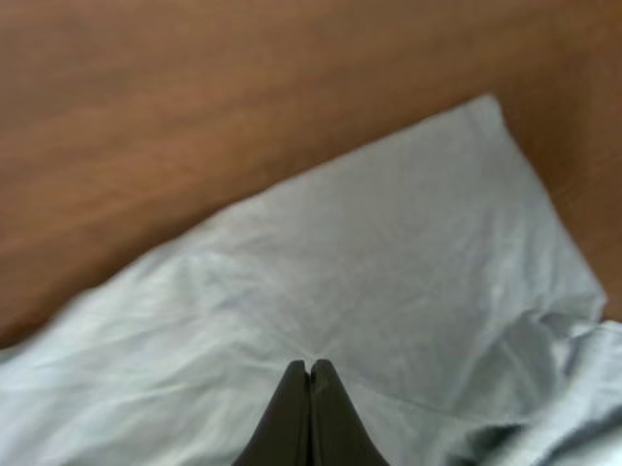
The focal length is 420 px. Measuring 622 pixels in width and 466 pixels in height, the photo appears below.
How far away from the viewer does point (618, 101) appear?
0.329 metres

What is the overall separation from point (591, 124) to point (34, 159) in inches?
14.53

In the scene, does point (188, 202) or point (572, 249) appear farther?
point (572, 249)

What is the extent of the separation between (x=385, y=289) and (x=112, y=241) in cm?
14.7

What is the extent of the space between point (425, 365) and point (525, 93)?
0.697 ft

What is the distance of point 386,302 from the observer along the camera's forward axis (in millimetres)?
236

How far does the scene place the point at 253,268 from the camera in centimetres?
22.1

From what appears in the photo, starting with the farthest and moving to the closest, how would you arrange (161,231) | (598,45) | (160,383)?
1. (598,45)
2. (161,231)
3. (160,383)

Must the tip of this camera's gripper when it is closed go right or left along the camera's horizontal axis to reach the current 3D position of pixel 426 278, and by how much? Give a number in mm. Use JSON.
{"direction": "right", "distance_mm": 68}

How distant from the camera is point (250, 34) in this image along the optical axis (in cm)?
26.2

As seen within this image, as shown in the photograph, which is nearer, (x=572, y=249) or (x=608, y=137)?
(x=572, y=249)

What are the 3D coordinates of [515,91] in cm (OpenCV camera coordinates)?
(14.9, -10.4, 30.4)

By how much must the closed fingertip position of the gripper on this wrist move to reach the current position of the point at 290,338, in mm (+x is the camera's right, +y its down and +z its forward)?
(-10, 21, 123)

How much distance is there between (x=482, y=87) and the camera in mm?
298

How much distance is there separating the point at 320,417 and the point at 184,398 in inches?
6.02

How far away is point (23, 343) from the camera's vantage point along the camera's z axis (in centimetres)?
18.9

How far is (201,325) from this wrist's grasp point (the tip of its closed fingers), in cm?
12.5

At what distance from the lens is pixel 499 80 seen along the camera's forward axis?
303 mm

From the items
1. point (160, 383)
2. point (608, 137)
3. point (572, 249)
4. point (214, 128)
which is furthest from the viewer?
point (608, 137)

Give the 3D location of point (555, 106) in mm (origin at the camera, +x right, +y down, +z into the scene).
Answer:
(182, -94, 309)

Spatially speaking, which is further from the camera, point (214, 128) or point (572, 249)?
point (572, 249)

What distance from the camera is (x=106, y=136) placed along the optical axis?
0.224m

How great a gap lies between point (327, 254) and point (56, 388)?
14.4cm

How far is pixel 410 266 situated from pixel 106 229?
0.166 m

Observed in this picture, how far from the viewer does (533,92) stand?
1.009ft

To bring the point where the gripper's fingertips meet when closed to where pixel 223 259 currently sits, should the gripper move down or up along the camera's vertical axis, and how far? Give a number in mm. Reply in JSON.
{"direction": "up", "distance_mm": 20}

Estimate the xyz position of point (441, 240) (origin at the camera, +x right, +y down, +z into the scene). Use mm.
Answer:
(80, 4, 256)
